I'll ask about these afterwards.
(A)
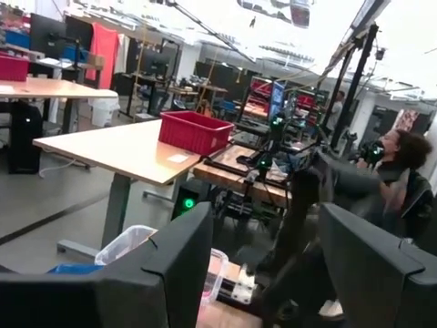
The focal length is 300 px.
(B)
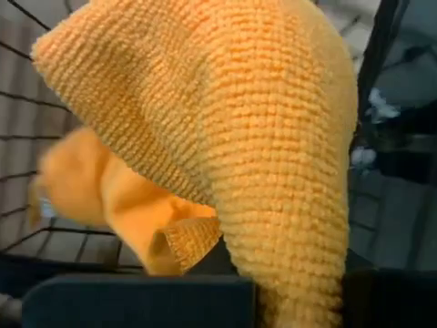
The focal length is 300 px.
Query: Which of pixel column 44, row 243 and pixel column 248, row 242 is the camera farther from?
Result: Pixel column 44, row 243 sits farther back.
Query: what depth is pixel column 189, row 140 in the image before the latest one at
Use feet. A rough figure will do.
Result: I'd estimate 7 ft.
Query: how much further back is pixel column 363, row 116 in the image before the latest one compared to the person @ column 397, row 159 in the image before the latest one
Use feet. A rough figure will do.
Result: Something like 10 ft.
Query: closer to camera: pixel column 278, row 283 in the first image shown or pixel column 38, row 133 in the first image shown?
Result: Pixel column 278, row 283 in the first image shown, I think.
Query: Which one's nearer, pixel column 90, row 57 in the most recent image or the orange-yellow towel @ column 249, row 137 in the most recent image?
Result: The orange-yellow towel @ column 249, row 137 in the most recent image is nearer.
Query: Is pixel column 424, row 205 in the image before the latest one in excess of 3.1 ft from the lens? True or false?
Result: true
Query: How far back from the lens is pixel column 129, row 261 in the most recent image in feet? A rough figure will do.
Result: Looks like 1 ft.
